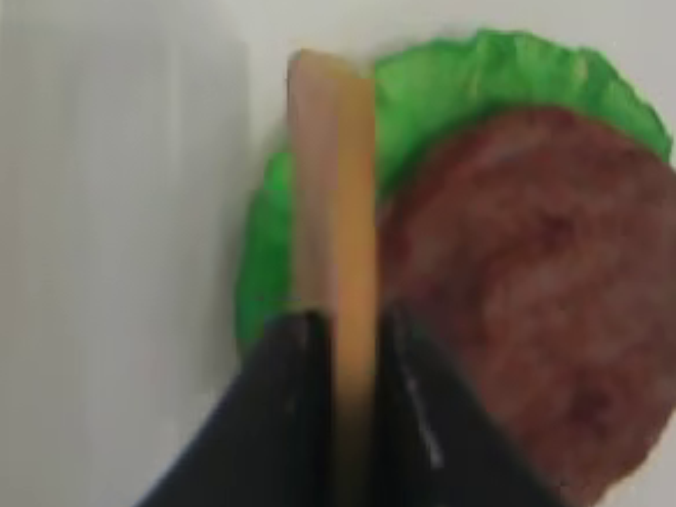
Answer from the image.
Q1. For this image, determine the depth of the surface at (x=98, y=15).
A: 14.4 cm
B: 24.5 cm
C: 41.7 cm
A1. B

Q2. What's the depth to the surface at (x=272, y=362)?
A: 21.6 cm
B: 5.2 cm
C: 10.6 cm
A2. C

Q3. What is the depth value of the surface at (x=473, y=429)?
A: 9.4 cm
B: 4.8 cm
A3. A

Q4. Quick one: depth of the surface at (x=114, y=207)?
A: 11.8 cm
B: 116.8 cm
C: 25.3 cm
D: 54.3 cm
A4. C

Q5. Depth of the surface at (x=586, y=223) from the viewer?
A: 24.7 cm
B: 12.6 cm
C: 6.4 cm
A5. A

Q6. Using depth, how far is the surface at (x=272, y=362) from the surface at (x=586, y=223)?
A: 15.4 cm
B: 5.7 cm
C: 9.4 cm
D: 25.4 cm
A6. A

